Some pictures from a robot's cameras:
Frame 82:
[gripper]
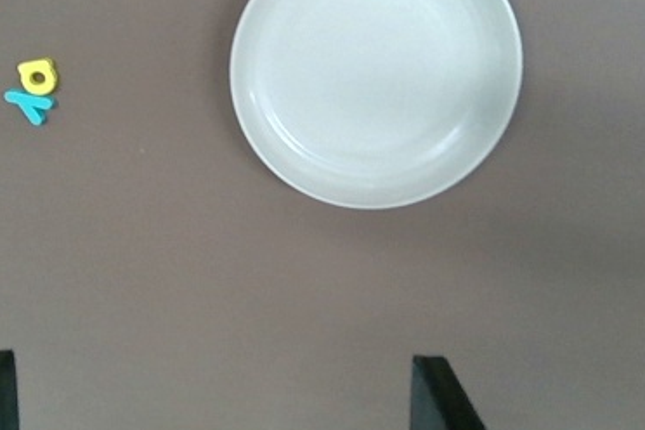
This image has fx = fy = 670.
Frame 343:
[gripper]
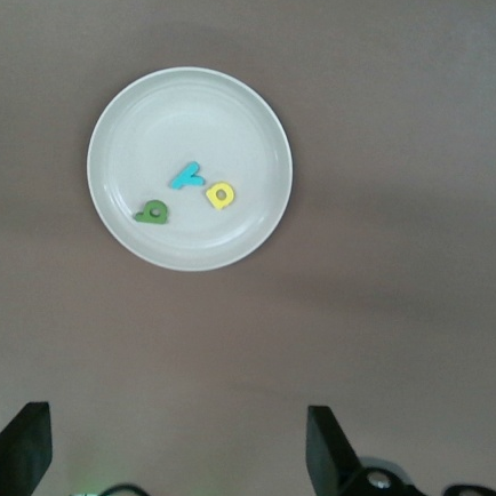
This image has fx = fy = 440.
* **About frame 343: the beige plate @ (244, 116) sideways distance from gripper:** Right by 1.7 inches.
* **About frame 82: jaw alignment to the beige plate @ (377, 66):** Right by 3.7 inches, up by 2.6 inches.
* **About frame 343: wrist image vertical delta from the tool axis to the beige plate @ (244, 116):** Up by 6.3 inches.
